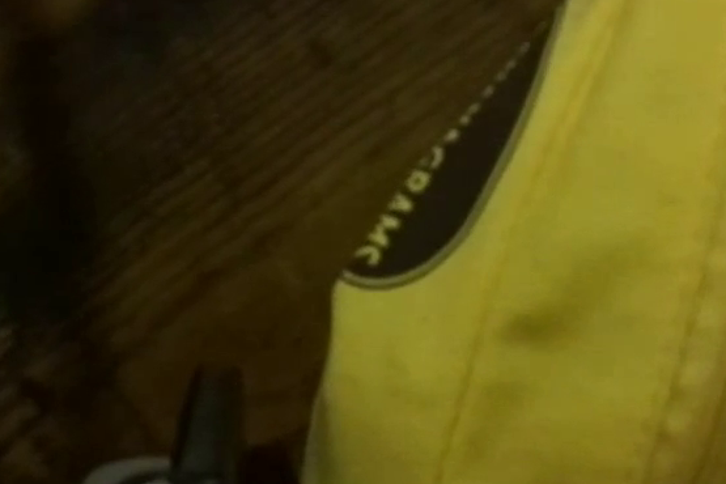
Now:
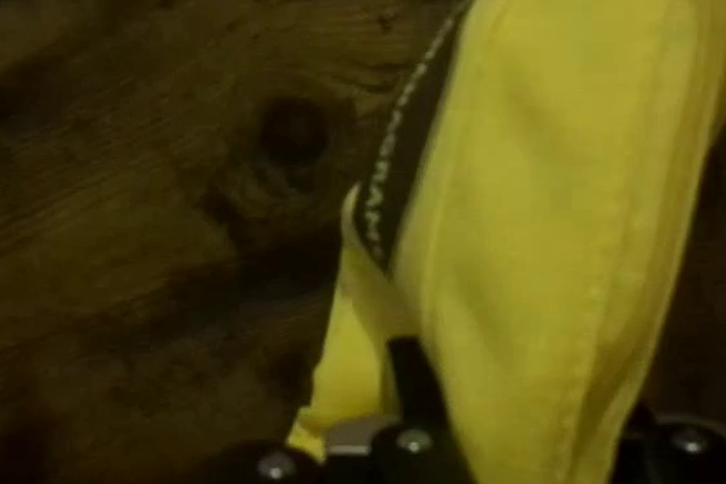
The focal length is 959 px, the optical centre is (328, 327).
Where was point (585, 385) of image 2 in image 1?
moved
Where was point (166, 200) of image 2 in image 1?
hidden
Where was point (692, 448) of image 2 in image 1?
on the gripper
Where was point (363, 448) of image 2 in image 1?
on the gripper
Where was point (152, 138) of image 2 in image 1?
out of view
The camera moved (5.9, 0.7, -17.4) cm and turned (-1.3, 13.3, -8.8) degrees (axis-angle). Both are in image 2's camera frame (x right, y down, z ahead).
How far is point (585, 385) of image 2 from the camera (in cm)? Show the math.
Same point in image 1: it moved, so can't triangulate
Depth ~ 14.8 cm
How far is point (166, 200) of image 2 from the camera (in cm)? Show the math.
Same point in image 1: hidden, so can't triangulate
Depth ~ 34.6 cm
